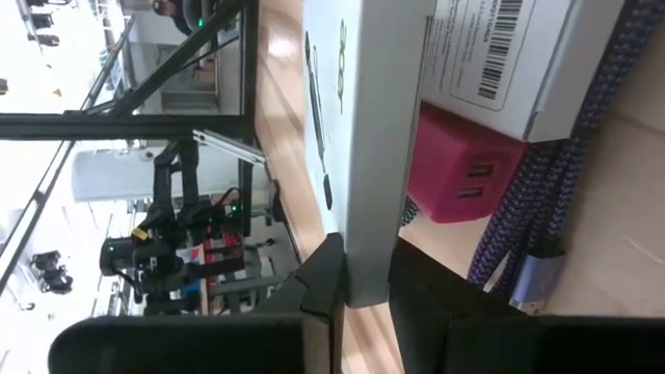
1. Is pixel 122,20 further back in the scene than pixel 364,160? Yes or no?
Yes.
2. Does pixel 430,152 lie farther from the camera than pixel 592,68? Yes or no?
Yes.
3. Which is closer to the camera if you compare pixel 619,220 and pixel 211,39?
Pixel 619,220.
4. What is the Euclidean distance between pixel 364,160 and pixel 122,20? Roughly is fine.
524 centimeters.
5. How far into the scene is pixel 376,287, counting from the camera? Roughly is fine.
9 centimeters.
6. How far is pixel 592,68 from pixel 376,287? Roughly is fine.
7 centimeters.
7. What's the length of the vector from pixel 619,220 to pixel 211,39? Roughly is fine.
59 centimeters.
